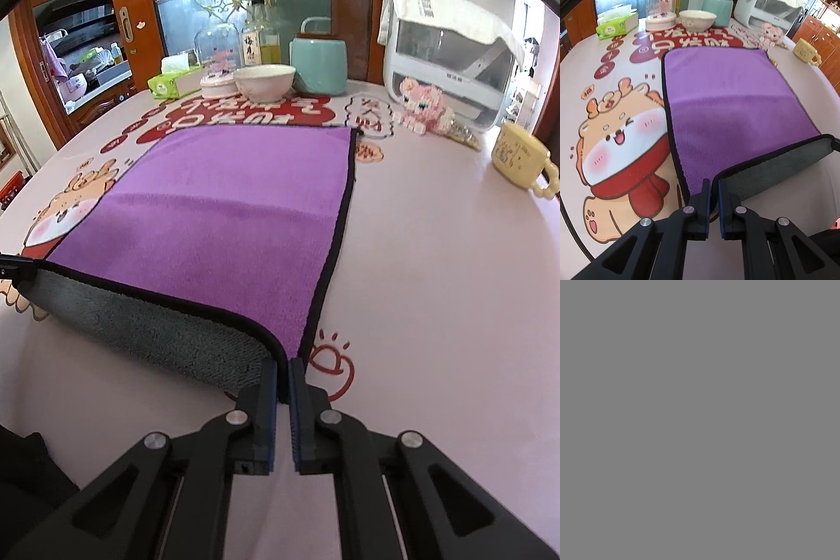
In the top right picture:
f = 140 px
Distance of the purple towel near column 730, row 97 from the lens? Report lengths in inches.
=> approximately 8.8 inches
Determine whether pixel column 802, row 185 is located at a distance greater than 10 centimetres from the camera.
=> yes
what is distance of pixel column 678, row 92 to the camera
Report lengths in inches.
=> approximately 8.4 inches
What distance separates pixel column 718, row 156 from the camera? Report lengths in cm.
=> approximately 17.9 centimetres
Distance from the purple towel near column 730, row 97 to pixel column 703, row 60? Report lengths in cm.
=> approximately 11.3 centimetres
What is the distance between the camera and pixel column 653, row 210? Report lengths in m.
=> approximately 0.146 metres
